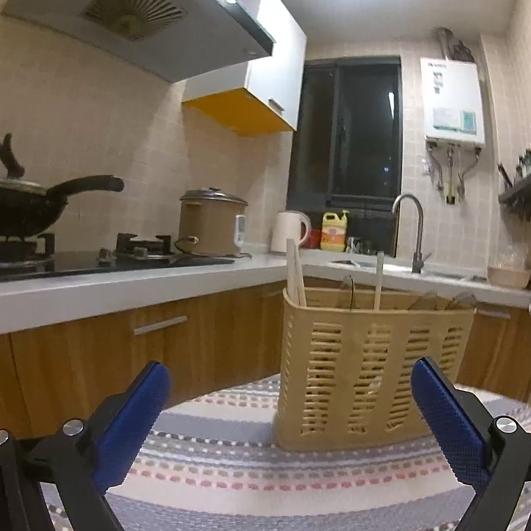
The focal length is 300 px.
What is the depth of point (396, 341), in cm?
24.8
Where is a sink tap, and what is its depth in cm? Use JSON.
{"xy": [418, 260], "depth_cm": 140.5}
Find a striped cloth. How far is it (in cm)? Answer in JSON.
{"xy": [221, 509], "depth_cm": 18.0}
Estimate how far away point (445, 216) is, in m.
1.485
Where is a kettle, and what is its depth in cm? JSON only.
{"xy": [290, 222], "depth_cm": 160.0}
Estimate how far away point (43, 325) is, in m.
0.309
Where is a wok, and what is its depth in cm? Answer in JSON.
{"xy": [35, 204], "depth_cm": 40.8}
